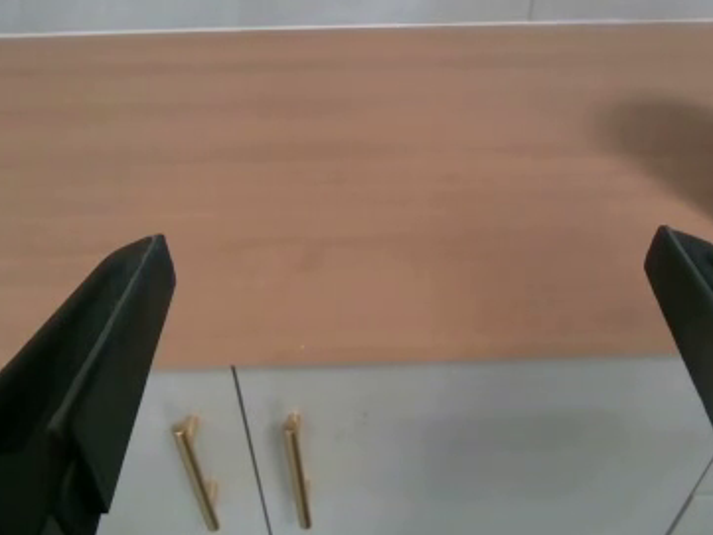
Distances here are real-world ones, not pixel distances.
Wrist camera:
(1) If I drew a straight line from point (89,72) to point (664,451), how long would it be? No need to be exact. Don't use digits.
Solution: twenty-nine inches
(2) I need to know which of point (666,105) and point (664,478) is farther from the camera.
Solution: point (666,105)
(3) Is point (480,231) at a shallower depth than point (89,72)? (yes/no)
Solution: yes
